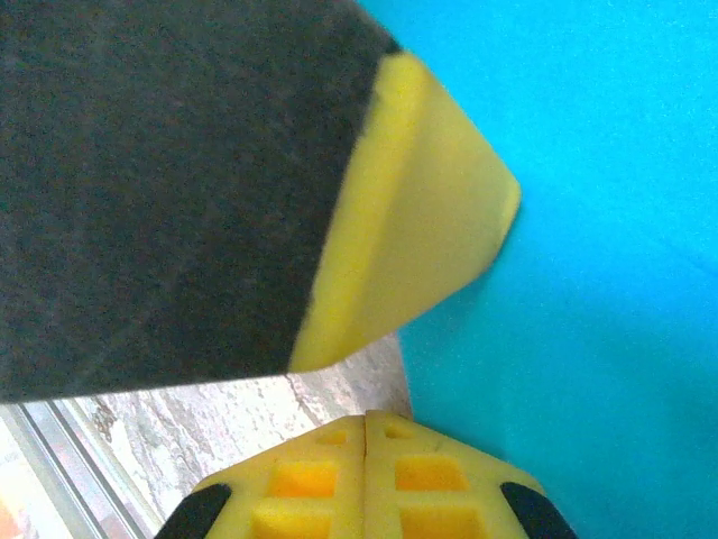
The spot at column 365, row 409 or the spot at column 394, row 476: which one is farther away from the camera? the spot at column 365, row 409
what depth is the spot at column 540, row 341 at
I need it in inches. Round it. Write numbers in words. three inches
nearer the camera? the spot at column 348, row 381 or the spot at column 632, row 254 the spot at column 632, row 254
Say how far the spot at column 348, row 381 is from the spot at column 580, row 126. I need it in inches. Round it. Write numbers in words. three inches
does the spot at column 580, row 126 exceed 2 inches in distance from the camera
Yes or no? yes
